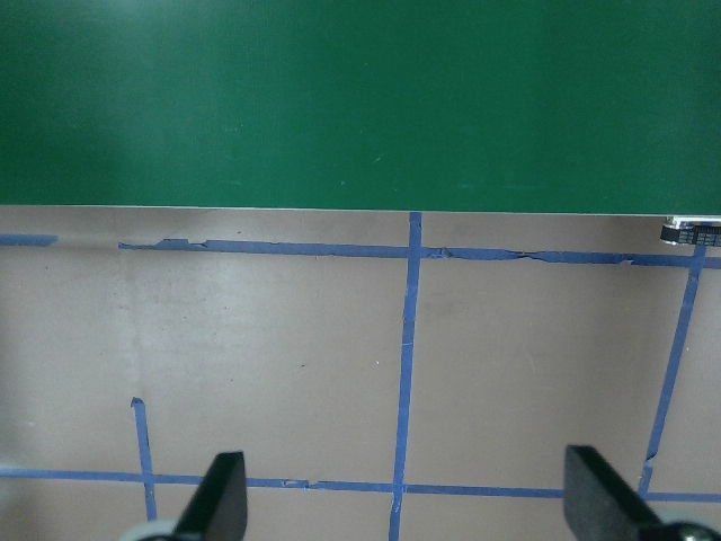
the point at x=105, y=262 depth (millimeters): 446
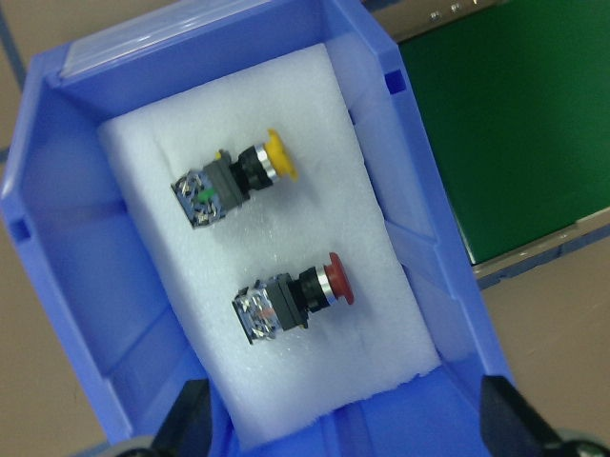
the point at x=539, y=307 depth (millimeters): 369
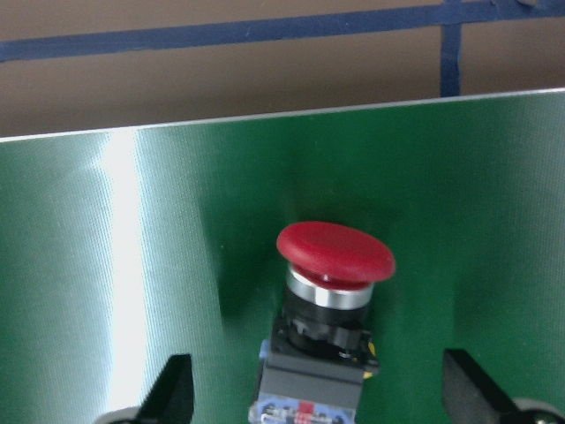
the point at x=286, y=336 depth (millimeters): 145
